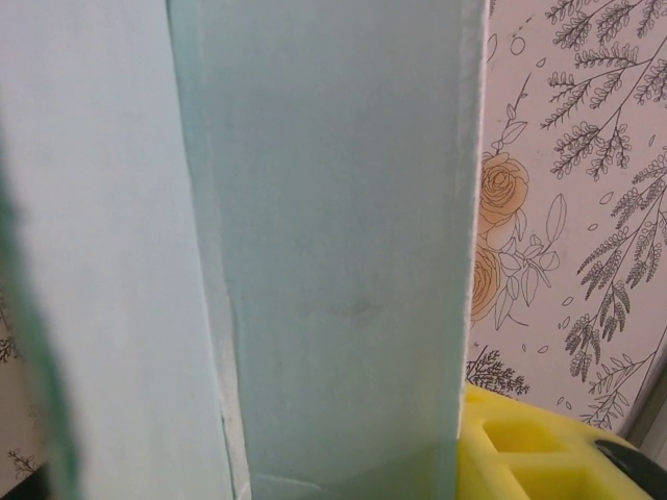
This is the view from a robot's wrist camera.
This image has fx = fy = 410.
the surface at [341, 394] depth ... 6.5cm.
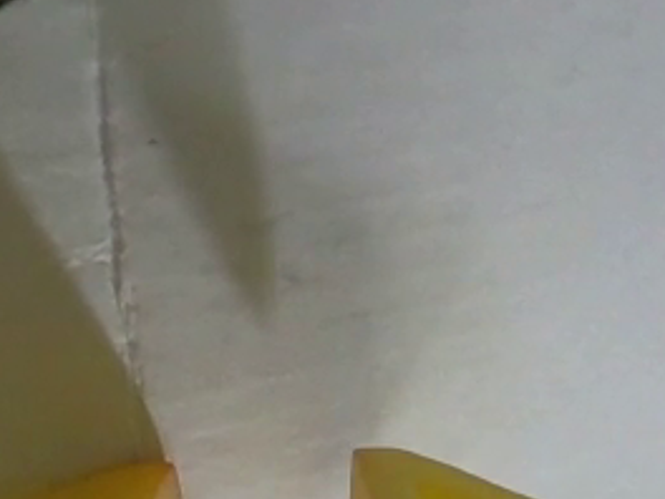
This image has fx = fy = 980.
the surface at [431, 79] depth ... 9.0cm.
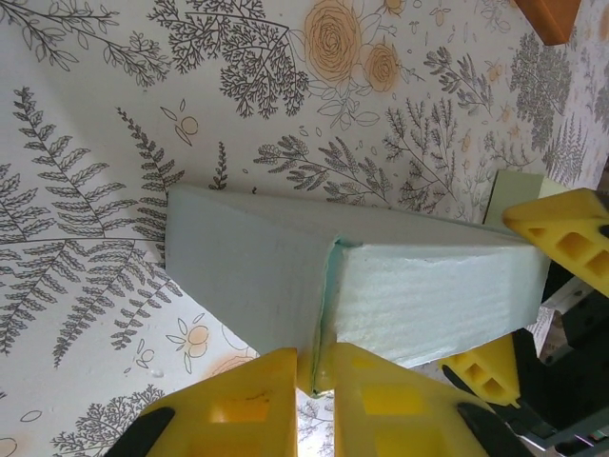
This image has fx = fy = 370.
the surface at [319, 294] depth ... 9.0cm.
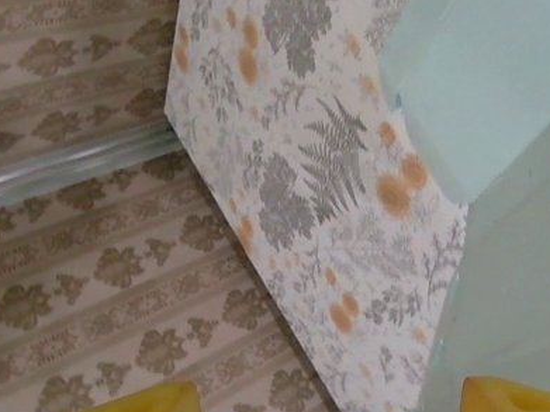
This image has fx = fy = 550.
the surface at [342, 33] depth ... 45.5cm.
